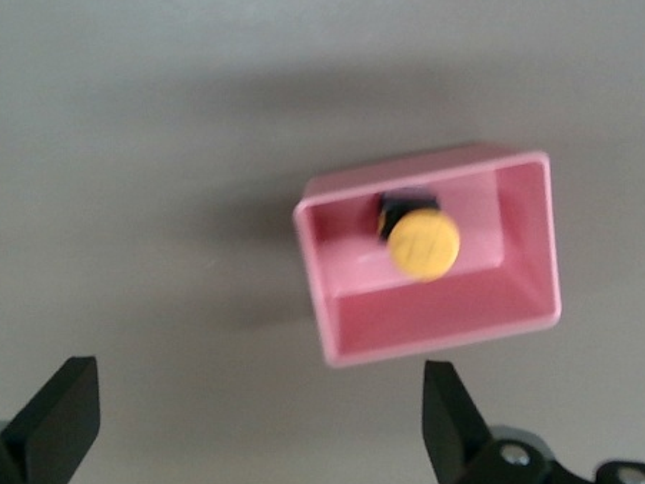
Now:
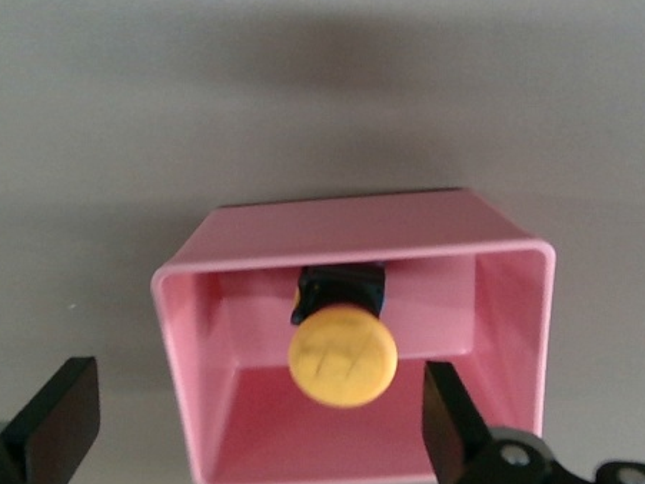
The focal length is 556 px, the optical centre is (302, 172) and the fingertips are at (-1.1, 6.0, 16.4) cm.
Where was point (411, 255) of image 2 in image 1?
[453, 176]
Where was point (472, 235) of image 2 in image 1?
[492, 156]
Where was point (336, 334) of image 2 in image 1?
[418, 227]
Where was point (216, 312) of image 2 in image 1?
[323, 249]
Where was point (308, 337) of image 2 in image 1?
[400, 232]
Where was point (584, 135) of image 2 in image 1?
[558, 93]
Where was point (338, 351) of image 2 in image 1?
[421, 238]
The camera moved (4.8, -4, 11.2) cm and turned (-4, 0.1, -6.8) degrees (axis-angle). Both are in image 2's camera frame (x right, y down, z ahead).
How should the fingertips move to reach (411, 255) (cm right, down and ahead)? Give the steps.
Match in image 1: (453, 176)
Lens distortion: small
Without the rotation = (453, 176) rotated by (4, -0.1, 6.8) degrees = (453, 155)
Disparity in y = 155 − 255 = -100 px
Pixels from centre = 155 − 172 = -17 px
Depth = (focal length × move down − pixels from centre × move ahead) ÷ disparity = (556 × (-4) − (-17) × 11.2) ÷ (-100) = (-2224 − (-190.4)) ÷ (-100) = -2033.6 ÷ (-100) = 20.3 cm
Right of the camera = (x − centre x) × depth ÷ focal length = (411 − 302) × 20.3 ÷ 556 = 4.0 cm
Down from the camera = (y − centre y) × depth ÷ focal length = (255 − 172) × 20.3 ÷ 556 = 3.0 cm
Offset = (right, down, depth) − fingertips = (4.0, 3.0, 20.3) − (-1.1, 6.0, 16.4) = (5.1, -3.0, 3.9) cm
Would the fingertips close on that exact spot? no
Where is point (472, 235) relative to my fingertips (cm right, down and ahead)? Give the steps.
Match in image 1: (492, 156)
Lens distortion: small
Without the rotation = (492, 156) rotated by (4, -0.1, 6.8) degrees = (494, 140)
Disparity in y = 140 − 235 = -95 px
Pixels from centre = 140 − 172 = -32 px
Depth = (focal length × move down − pixels from centre × move ahead) ÷ disparity = (556 × (-4) − (-32) × 11.2) ÷ (-95) = (-2224 − (-358.4)) ÷ (-95) = -1865.6 ÷ (-95) = 19.6 cm
Right of the camera = (x − centre x) × depth ÷ focal length = (472 − 302) × 19.6 ÷ 556 = 6.0 cm
Down from the camera = (y − centre y) × depth ÷ focal length = (235 − 172) × 19.6 ÷ 556 = 2.2 cm
Offset = (right, down, depth) − fingertips = (6.0, 2.2, 19.6) − (-1.1, 6.0, 16.4) = (7.1, -3.8, 3.2) cm
Would the fingertips close on that exact spot? no
